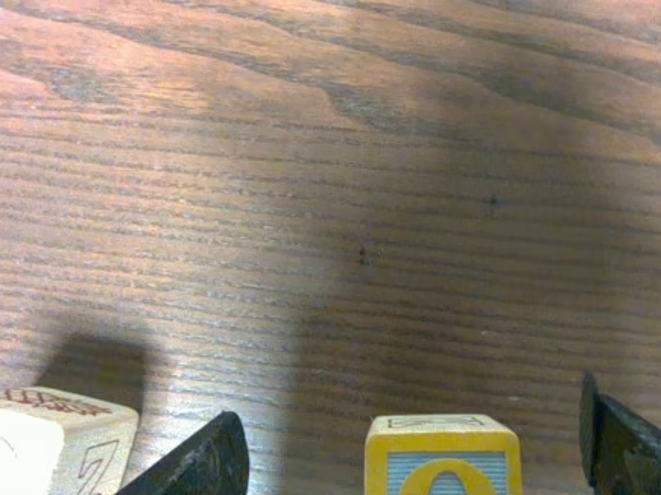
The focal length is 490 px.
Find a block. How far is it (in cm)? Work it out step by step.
Location: (444, 486)
Opposite edges: (365, 480), (520, 480)
Span in pixels = 520 − 365 = 155 px
Physical span ≈ 2.9 cm
Distance = focal length × physical span ÷ span in pixels = 490 × 2.9 ÷ 155 = 9.2 cm
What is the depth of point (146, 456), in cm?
12.0
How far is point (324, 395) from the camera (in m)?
0.124
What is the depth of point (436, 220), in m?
0.133
